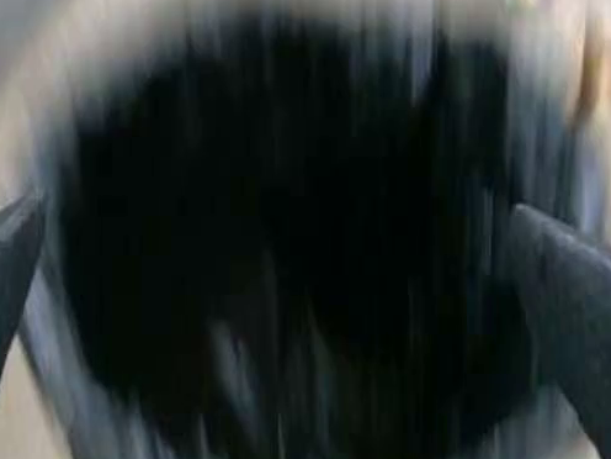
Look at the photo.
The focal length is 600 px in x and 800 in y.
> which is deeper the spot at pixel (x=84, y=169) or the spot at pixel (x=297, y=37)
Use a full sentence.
Of the spot at pixel (x=84, y=169) and the spot at pixel (x=297, y=37), the more remote from the camera is the spot at pixel (x=297, y=37).
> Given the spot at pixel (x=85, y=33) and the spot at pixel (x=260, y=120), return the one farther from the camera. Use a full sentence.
Between the spot at pixel (x=85, y=33) and the spot at pixel (x=260, y=120), the object deeper in the scene is the spot at pixel (x=85, y=33).
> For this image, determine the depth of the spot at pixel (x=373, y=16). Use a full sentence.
The spot at pixel (x=373, y=16) sits 13.9 inches from the camera.
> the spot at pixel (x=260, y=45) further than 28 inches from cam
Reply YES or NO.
NO.
